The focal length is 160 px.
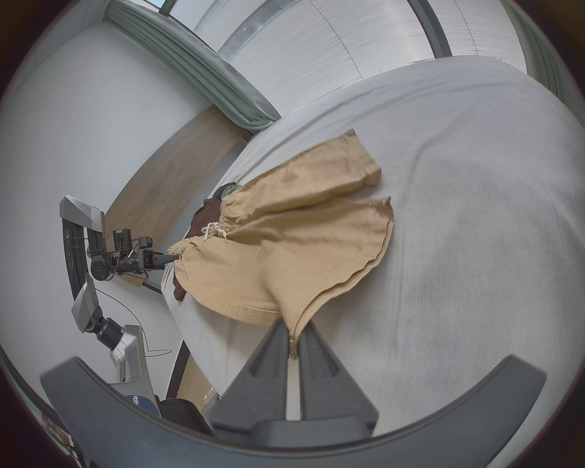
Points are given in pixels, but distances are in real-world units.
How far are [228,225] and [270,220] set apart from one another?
0.597 ft

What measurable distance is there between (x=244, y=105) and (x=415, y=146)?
4.384 feet

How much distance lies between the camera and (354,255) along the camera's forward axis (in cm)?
17.2

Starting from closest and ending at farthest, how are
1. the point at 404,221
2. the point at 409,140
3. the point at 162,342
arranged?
the point at 404,221
the point at 409,140
the point at 162,342

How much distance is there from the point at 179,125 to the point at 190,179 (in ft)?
1.516

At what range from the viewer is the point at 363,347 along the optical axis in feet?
0.429

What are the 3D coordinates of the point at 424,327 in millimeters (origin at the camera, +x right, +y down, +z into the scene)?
(122, 85, 106)

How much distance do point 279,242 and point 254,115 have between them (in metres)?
1.326

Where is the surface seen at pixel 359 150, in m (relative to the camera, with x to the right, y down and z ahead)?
(0.138, -0.175, 0.287)

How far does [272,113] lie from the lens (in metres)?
1.114

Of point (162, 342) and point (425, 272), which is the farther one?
point (162, 342)

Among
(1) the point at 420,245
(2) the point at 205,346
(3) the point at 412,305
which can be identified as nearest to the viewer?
(3) the point at 412,305

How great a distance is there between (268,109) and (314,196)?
1301mm

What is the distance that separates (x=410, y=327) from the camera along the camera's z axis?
0.113m

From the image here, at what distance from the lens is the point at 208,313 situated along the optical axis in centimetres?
32.0

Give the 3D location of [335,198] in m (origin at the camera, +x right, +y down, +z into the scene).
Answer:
(0.069, -0.058, 0.243)

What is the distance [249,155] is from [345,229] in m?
0.918

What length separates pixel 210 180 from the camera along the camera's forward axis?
104.2cm

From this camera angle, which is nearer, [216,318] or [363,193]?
[363,193]

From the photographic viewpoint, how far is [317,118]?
0.552 m

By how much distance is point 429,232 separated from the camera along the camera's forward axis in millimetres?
143

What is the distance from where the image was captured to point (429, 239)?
14.0cm

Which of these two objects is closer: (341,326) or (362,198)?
(341,326)
